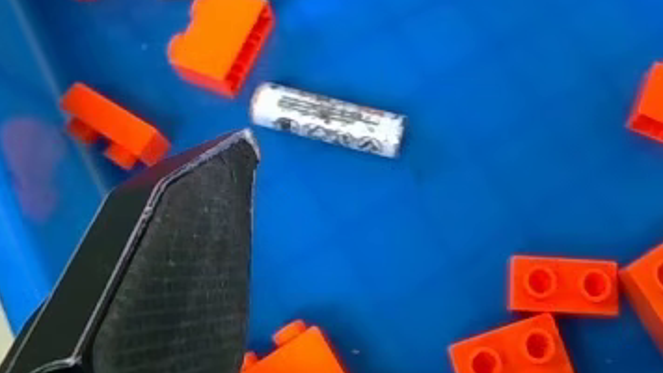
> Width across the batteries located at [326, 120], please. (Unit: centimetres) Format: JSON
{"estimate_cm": 1.3}
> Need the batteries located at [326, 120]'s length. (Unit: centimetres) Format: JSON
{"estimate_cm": 4.5}
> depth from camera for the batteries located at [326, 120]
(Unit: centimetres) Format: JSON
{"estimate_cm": 21.5}
